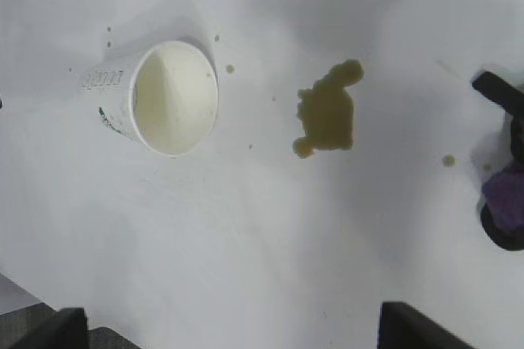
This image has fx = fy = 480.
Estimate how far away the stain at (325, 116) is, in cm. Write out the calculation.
Real span ≈ 5.7 cm
Edges: (320, 150), (333, 66)
Span in pixels = √((333 − 320)² + (150 − 66)²) = 85 px
Distance from the camera = focal length × real span ÷ span in pixels = 480 × 5.7 ÷ 85 = 32.2 cm
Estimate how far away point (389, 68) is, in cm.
30.6
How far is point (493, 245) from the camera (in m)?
0.280
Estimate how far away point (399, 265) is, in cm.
31.8
